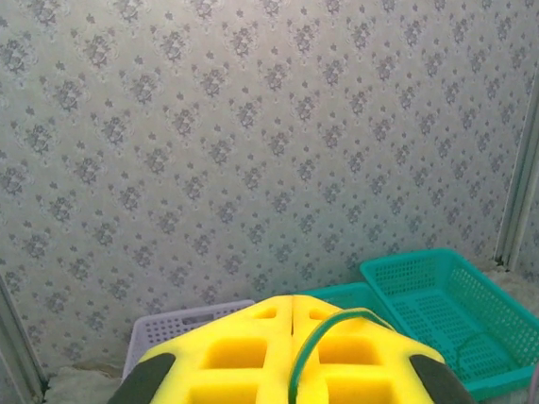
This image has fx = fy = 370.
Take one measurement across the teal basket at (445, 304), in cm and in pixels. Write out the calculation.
Actual size ≈ 35.1 cm
Opposite edges: (396, 255), (529, 378)
Size in pixels = √((529 - 396)² + (378 - 255)²) = 181 px
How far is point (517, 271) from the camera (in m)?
1.052
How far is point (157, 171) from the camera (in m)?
0.681
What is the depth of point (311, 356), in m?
0.064
